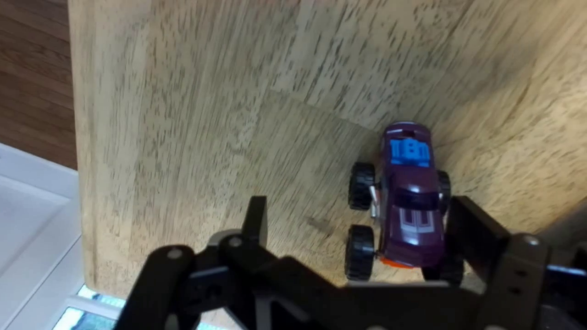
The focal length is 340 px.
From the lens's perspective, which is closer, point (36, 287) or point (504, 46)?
point (504, 46)

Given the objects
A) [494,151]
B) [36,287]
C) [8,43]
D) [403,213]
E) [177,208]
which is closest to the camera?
[403,213]

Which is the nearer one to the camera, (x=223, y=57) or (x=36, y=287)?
(x=223, y=57)

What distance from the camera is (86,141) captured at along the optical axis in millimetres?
213

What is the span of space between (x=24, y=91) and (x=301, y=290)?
1.634m

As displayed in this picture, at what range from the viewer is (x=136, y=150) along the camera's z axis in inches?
8.33

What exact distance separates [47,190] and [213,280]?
1.675 metres

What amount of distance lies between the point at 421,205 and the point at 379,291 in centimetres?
6.5

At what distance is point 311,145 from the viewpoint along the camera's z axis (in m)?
0.195

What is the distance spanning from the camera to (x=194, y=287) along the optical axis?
0.109 m

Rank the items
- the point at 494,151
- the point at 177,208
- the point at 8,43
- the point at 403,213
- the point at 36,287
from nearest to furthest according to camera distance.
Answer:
the point at 403,213
the point at 494,151
the point at 177,208
the point at 36,287
the point at 8,43

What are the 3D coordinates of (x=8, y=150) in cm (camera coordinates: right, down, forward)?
(-129.1, -7.6, 151.3)

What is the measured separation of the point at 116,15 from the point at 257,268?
141mm

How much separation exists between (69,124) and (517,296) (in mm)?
1633

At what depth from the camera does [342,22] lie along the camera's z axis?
0.151 meters

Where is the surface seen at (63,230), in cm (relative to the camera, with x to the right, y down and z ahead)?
(-85.9, 23.2, 124.2)

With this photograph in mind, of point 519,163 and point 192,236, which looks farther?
point 192,236

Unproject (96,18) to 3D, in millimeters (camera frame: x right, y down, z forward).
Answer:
(-96, -72, 162)

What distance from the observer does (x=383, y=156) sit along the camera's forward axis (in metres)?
0.169

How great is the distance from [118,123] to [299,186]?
11.6 centimetres

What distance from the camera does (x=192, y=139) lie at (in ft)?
0.660

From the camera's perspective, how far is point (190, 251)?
0.356 ft

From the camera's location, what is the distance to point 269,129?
191 mm
